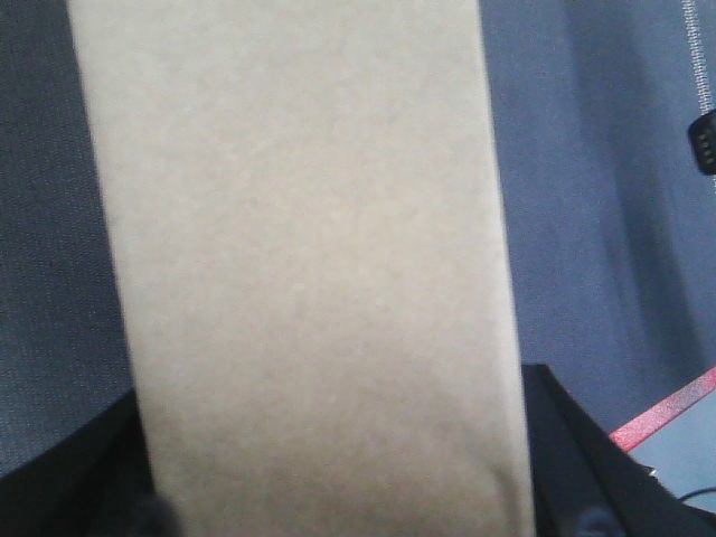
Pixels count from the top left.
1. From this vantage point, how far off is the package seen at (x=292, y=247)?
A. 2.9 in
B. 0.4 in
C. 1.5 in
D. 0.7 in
A
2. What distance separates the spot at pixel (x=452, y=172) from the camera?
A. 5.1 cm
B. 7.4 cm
B
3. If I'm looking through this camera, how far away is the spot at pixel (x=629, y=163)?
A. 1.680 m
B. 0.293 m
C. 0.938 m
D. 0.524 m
D
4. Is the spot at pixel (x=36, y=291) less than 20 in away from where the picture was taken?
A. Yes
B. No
A
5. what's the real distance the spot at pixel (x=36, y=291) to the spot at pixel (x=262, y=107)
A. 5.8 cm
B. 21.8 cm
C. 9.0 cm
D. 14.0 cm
B
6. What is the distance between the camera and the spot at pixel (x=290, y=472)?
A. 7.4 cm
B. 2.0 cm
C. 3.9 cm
A
